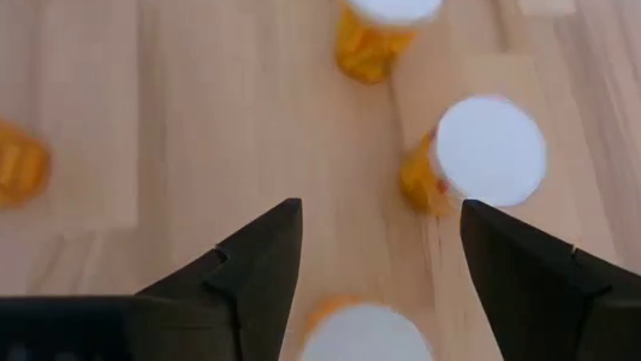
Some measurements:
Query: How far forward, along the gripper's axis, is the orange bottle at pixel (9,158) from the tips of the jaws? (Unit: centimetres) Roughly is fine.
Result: approximately 7 centimeters
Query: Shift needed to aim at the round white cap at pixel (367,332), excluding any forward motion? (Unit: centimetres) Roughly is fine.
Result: left: 0 centimeters, down: 5 centimeters
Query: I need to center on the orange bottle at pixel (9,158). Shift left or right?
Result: left
